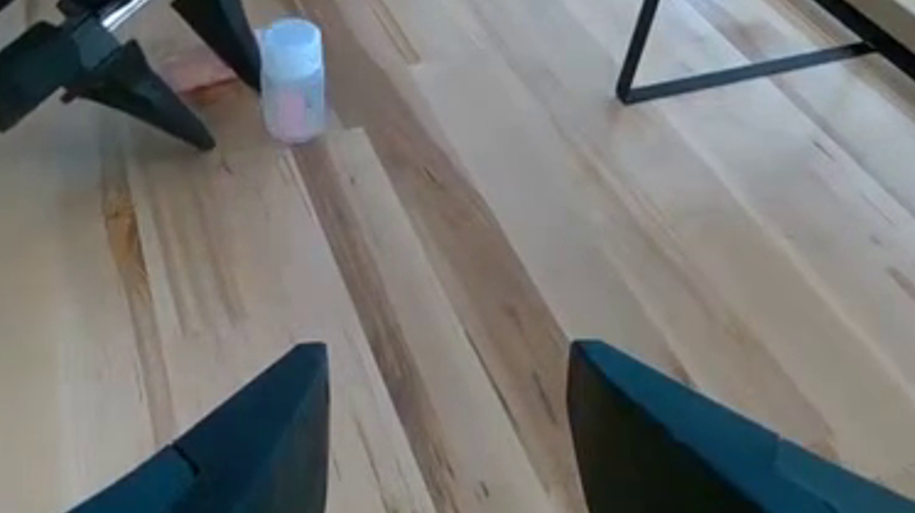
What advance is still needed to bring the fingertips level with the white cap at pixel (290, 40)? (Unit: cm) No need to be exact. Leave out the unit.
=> 34
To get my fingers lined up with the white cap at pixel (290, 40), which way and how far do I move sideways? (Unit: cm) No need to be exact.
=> 6 left
